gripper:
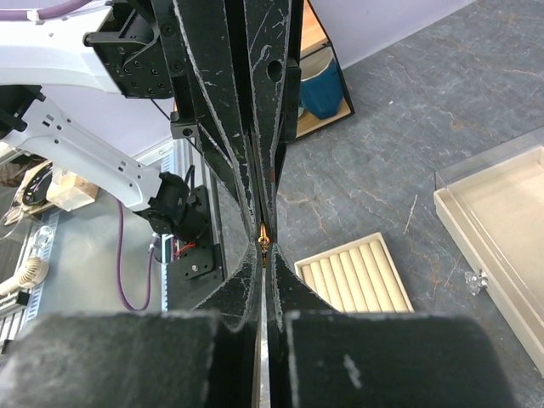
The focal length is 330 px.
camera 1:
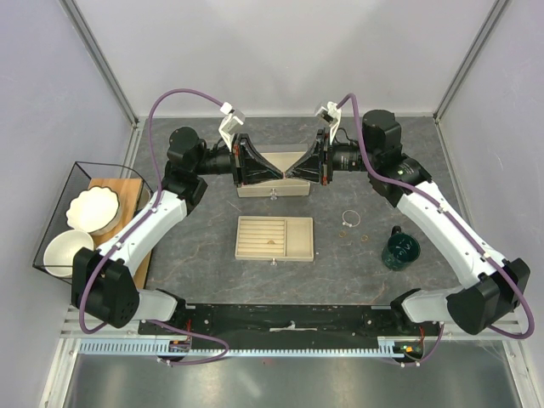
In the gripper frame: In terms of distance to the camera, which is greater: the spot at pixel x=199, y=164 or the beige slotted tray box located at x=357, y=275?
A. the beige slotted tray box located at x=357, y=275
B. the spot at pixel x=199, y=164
B
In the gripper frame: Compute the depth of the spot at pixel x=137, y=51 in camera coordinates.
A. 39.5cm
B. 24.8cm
B
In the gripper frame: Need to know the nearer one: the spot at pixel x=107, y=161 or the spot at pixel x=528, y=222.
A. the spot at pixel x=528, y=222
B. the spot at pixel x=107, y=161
A
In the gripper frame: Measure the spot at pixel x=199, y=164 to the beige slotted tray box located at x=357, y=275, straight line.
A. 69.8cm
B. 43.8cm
B
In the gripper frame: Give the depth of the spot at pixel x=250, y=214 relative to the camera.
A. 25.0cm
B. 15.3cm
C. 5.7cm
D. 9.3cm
B
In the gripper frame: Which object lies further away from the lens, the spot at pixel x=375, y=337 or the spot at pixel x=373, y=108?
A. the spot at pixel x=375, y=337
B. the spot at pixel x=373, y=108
B
